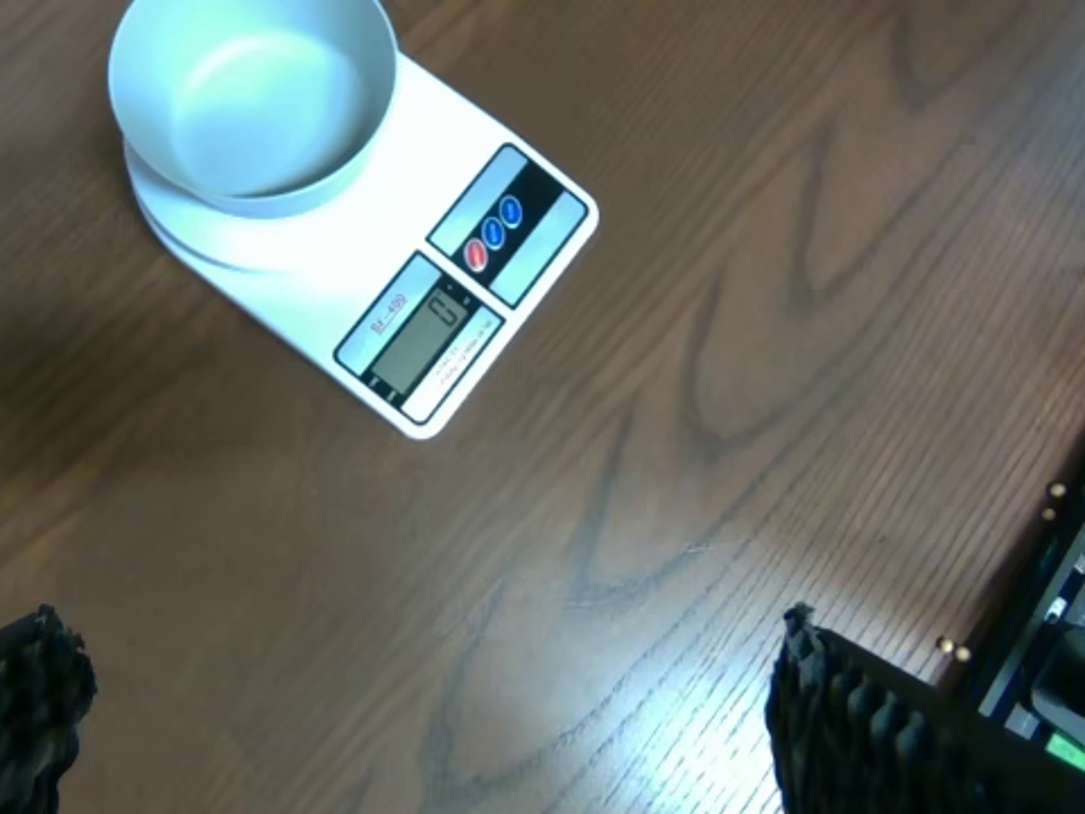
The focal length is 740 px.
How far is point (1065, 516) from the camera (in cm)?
36.1
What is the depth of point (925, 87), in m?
0.410
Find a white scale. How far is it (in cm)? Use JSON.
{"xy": [396, 281], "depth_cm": 35.4}
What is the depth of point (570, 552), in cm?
35.7
